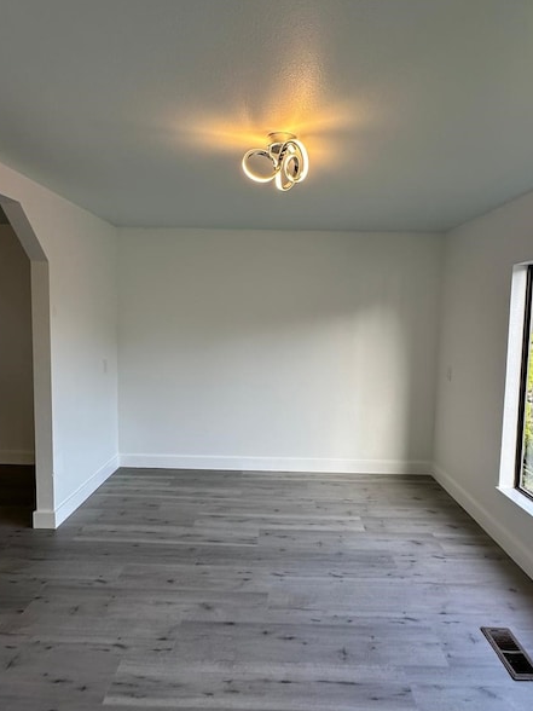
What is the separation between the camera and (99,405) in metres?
4.30

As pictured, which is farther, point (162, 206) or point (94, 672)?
point (162, 206)

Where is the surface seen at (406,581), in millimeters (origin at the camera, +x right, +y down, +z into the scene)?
(847, 1357, 2823)

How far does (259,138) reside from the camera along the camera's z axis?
212cm

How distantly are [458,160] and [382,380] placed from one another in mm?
2555

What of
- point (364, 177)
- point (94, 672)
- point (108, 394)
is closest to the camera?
point (94, 672)

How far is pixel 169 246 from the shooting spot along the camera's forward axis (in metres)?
4.57

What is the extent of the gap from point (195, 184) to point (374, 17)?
1.87 meters

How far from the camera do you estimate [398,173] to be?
2667mm

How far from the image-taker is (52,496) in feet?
11.3

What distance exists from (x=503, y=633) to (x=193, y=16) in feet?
9.57

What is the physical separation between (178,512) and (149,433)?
1.21 meters

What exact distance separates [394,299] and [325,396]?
1.17m

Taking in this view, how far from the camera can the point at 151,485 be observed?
429cm

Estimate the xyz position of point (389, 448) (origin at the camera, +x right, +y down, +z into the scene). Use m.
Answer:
(1.24, 0.93, 4.69)

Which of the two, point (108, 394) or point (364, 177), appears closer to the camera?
point (364, 177)

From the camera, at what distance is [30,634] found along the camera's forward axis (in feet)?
7.62

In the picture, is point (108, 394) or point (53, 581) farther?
point (108, 394)

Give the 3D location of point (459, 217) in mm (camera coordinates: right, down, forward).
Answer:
(1594, -1143, 3789)

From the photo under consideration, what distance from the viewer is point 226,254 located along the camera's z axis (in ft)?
15.0

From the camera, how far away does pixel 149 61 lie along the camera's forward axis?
1.47 meters

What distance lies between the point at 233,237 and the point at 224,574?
9.87ft

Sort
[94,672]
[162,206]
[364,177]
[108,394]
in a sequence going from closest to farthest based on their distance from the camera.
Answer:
[94,672]
[364,177]
[162,206]
[108,394]
